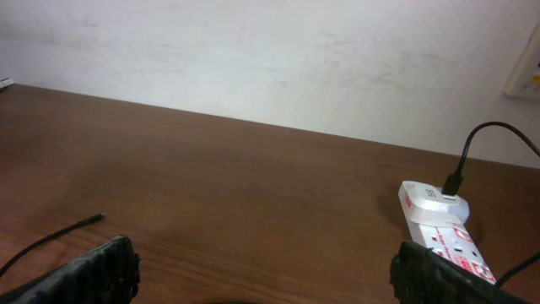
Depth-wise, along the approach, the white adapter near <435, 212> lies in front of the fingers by twenty centimetres.
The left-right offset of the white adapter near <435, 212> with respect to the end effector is twenty centimetres right.
